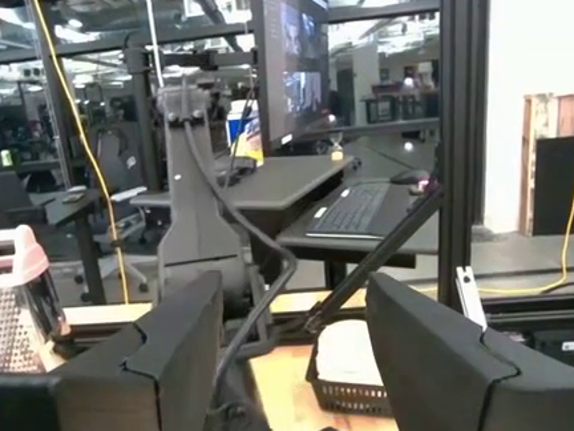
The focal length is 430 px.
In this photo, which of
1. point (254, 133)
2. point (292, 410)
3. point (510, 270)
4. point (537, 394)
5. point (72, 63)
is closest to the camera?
point (537, 394)

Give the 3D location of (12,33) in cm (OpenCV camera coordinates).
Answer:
(-207.0, -137.0, 305.5)

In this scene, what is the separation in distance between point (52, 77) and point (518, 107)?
3343mm

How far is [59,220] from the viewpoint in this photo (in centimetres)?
183.3

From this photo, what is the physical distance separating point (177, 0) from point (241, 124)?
2302mm

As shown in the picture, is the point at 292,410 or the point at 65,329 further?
the point at 65,329

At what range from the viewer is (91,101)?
3.163m

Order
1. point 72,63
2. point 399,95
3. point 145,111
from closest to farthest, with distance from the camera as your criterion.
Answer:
point 145,111, point 72,63, point 399,95

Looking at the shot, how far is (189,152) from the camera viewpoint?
37.2cm

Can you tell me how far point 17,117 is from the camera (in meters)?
3.186

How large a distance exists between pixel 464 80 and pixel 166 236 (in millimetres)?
440

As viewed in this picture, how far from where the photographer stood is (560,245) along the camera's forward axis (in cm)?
300.3

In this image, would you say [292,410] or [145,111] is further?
[145,111]

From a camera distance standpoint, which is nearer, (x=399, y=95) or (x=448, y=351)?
(x=448, y=351)

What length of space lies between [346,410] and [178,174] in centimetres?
35.4

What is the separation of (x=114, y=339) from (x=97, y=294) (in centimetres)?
241.6

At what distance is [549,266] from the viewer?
2.709 metres

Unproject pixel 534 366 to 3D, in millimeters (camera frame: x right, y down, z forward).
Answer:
(35, 22, 64)

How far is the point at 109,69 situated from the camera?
10.262ft

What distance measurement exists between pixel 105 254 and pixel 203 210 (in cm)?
276.8

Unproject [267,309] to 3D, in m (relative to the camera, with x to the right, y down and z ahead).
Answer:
(-0.015, 0.069, 0.316)

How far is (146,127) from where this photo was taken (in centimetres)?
111.5

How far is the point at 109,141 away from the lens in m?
2.901
